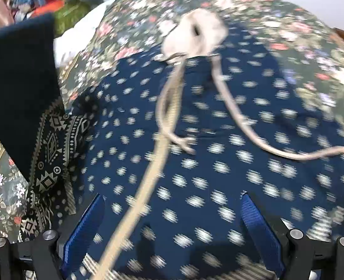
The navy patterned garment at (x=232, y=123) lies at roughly 20 cm from the camera.
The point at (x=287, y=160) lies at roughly 17 cm from the camera.
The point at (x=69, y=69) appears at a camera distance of 45 cm.
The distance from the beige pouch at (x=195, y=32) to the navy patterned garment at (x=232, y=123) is 17 cm.
